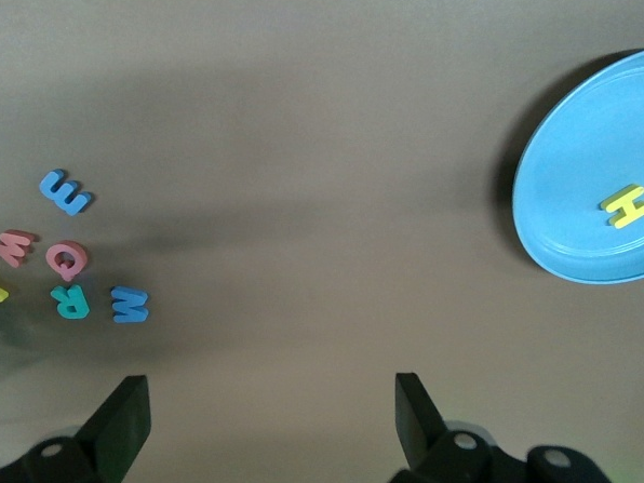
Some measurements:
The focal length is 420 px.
### how far is the blue plate at pixel (582, 156) away from the gripper tips
[centimeters] Just the number.
32.0

